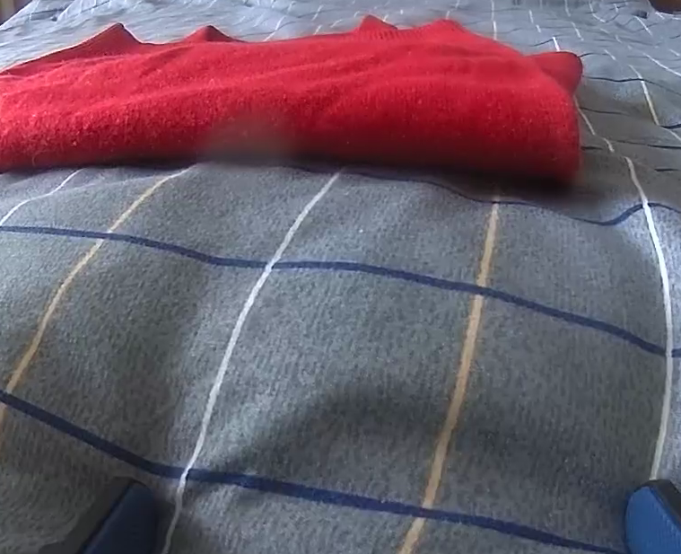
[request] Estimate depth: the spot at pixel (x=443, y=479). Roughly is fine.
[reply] approximately 93 mm
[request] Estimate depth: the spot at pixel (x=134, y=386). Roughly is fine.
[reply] approximately 110 mm
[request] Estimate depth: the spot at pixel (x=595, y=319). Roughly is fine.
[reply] approximately 116 mm
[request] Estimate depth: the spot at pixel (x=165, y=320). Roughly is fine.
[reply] approximately 121 mm
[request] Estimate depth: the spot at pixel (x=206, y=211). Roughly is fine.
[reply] approximately 150 mm
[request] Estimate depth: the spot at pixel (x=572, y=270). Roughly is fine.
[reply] approximately 127 mm
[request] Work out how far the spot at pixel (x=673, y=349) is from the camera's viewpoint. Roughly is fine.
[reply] approximately 106 mm
